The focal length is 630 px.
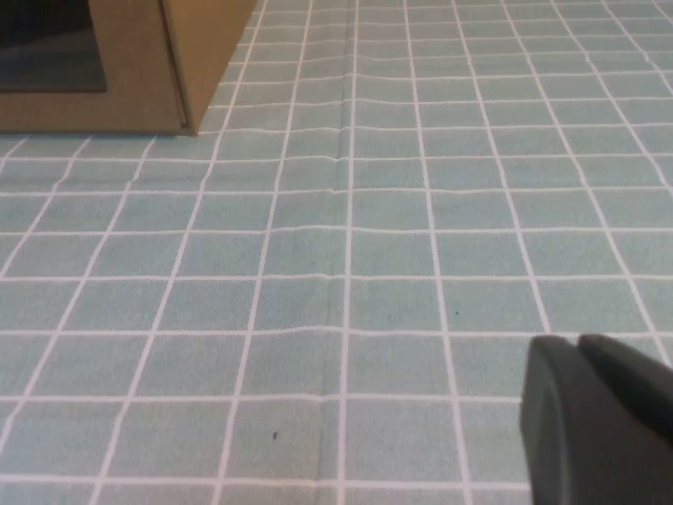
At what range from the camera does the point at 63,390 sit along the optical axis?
29.2 centimetres

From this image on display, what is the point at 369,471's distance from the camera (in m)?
0.252

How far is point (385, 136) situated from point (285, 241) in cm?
13.1

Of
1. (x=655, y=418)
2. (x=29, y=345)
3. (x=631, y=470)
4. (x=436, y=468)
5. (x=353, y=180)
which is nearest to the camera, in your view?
(x=631, y=470)

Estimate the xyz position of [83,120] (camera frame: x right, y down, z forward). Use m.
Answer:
(-0.174, -0.100, 0.457)

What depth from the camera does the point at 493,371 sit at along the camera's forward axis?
28.7 centimetres

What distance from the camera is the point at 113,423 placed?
0.907 ft

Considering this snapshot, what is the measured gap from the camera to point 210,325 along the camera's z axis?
1.042ft

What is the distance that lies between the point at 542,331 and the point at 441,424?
74mm

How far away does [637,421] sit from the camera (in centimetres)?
8.2

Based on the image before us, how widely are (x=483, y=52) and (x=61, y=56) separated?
336mm

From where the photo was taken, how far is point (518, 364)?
28.9 cm

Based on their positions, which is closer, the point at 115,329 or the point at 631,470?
the point at 631,470

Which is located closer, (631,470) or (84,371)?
(631,470)

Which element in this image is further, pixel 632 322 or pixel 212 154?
pixel 212 154

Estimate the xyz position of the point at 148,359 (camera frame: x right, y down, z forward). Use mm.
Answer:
(-85, 47, 303)

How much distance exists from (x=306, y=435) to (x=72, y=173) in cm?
26.9

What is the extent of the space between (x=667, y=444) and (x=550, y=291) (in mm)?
258

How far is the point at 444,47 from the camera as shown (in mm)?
561

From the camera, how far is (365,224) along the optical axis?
0.374 m

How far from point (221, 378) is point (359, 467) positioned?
0.078m

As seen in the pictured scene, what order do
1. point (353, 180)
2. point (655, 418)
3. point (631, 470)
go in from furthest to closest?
point (353, 180) > point (655, 418) > point (631, 470)

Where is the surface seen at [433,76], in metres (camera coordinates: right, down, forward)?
(0.086, -0.150, 0.519)
